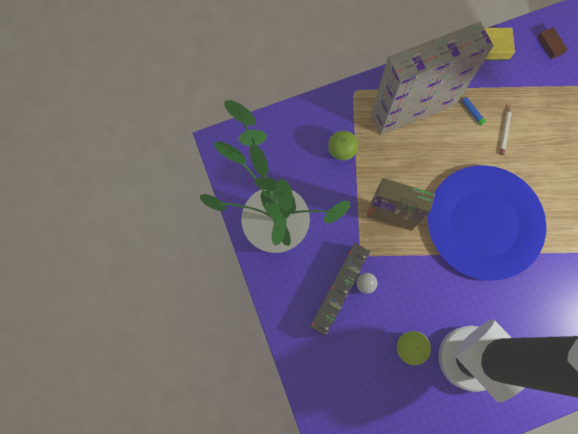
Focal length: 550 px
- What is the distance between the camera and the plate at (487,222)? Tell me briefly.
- That's 117.4 cm.
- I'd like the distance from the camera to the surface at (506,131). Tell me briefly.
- Somewhere near 121.3 cm.
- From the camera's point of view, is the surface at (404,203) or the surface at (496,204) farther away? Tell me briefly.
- The surface at (496,204), by depth.
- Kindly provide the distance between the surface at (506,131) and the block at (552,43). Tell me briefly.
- Estimated: 24.2 cm.
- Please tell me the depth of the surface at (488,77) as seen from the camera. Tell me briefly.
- It's roughly 125.5 cm from the lens.
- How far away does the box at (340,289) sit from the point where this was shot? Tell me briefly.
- 111.3 cm.
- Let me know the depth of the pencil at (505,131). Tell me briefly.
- Depth: 121.3 cm.
